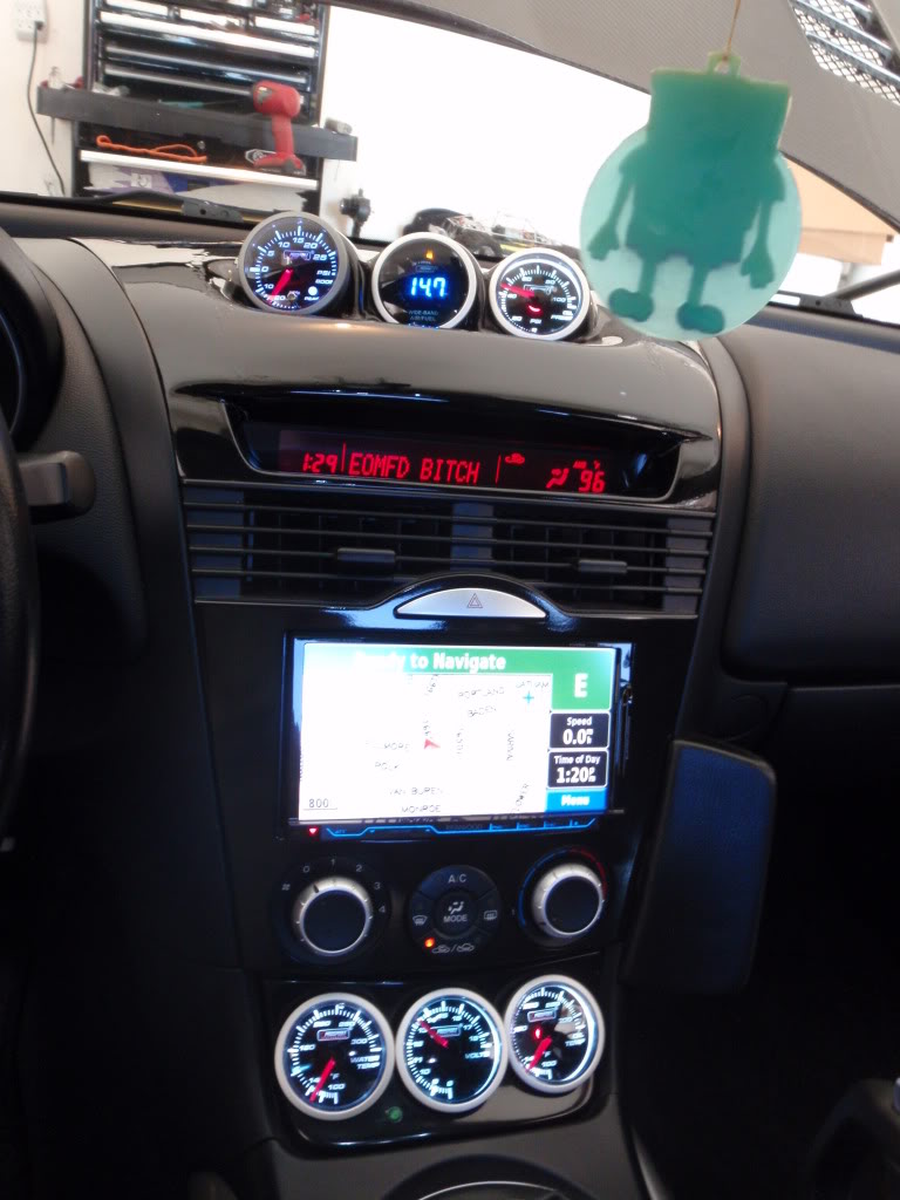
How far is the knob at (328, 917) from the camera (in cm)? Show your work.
Edge pixels: (333, 876), (333, 958)
Actual size ~ 3.7 cm
Size in pixels = 958 - 876 = 82 px
Focal length ~ 970 px
Depth = focal length * actual size / size in pixels = 970 * 3.7 / 82 = 43.8 cm
